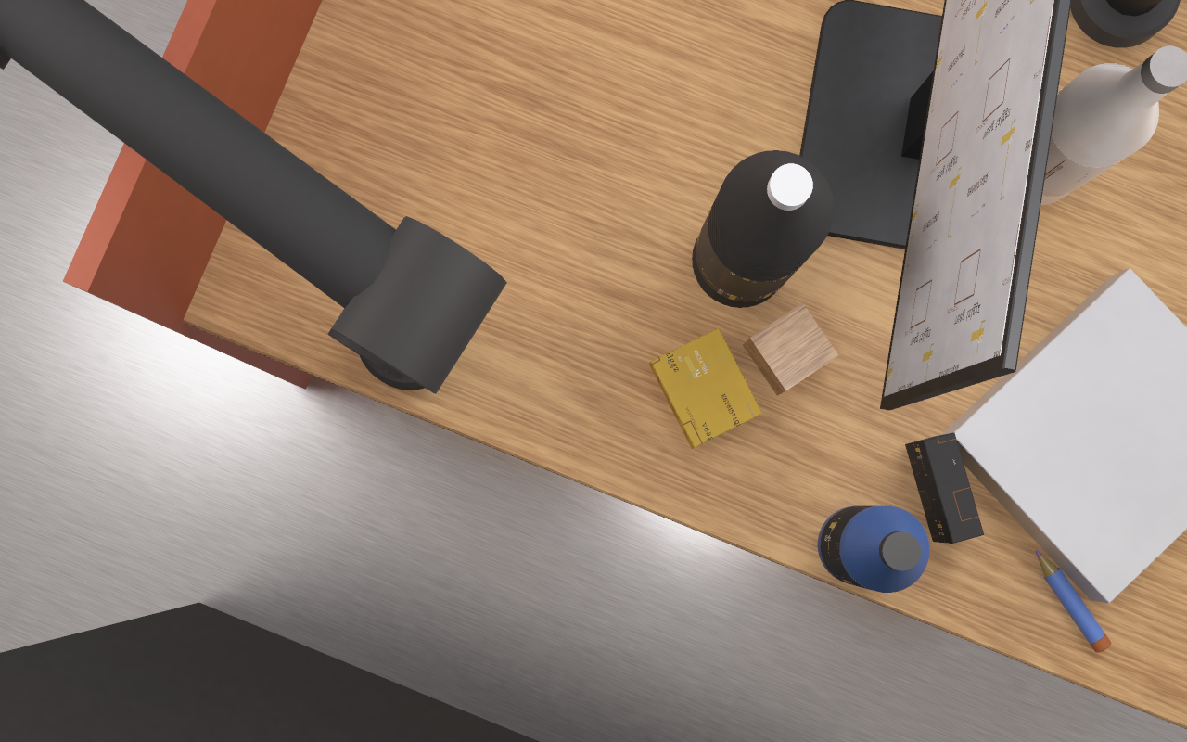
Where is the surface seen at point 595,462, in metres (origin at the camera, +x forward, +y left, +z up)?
(1.313, -0.002, -0.082)

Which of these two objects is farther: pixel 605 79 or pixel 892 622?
pixel 892 622

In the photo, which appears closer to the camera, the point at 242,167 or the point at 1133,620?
the point at 242,167

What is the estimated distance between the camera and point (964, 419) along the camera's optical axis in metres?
1.286

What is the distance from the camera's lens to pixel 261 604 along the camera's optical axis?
1.929 meters

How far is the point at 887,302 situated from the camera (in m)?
1.331

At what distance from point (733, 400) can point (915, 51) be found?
1.199 ft

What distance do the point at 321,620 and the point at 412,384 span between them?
2.446 ft

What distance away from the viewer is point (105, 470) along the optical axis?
1943 millimetres

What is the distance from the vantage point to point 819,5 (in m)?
1.356

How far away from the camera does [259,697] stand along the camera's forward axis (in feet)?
4.899

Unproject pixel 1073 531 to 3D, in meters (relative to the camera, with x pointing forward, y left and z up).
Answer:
(1.267, -0.415, -0.139)

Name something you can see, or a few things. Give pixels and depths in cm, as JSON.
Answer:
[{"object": "marker", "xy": [1074, 605], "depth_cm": 129.2}, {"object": "box", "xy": [944, 489], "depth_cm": 124.6}]

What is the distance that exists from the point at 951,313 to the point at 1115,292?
1.214 feet

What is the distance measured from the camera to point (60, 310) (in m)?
1.962

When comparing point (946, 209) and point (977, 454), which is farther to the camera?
point (977, 454)

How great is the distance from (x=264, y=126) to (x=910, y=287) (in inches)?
23.55

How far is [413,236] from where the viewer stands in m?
0.801
